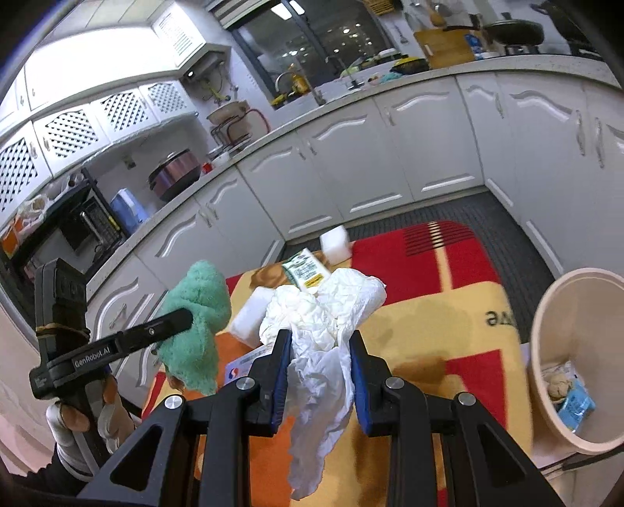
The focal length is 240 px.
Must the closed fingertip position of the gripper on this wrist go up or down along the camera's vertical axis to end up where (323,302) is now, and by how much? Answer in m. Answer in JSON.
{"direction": "up", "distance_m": 0.023}

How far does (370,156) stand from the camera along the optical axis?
1159 mm

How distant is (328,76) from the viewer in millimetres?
1333

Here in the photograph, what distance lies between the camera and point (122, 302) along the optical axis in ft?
2.119

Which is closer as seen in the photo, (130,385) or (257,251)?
(130,385)

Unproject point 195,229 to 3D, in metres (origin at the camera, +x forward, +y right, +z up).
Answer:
(1.016, -0.556, 0.223)

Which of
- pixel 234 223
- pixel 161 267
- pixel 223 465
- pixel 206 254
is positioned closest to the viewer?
pixel 223 465

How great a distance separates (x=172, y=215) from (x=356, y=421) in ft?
3.480

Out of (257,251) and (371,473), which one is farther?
(257,251)

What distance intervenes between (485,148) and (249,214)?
1.383 m

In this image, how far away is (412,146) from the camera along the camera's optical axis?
1.058 metres

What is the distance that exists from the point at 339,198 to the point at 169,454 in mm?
1449

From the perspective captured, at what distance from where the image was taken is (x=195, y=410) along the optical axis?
67 millimetres

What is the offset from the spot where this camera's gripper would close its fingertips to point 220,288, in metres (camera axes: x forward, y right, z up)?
(0.085, -0.089, 0.026)

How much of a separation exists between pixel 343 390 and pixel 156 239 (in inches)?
39.29

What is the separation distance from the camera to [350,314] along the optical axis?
120 mm

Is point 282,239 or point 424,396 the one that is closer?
point 424,396

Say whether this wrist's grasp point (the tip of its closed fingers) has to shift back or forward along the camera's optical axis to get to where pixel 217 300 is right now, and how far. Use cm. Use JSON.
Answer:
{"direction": "forward", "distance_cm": 7.9}

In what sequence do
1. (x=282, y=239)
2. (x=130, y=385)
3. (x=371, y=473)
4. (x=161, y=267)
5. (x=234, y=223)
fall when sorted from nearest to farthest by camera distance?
1. (x=371, y=473)
2. (x=130, y=385)
3. (x=161, y=267)
4. (x=234, y=223)
5. (x=282, y=239)

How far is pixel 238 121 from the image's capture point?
1.598m

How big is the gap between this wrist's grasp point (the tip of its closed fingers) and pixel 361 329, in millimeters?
143

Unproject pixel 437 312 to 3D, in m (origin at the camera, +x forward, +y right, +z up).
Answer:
(0.225, 0.128, -0.036)

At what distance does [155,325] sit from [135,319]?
0.740 meters

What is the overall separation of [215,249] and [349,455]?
3.670ft

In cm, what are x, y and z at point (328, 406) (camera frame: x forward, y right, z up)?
(9.4, 0.6, -5.6)

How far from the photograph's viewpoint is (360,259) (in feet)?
1.162

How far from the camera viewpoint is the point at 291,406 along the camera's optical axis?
0.314 feet
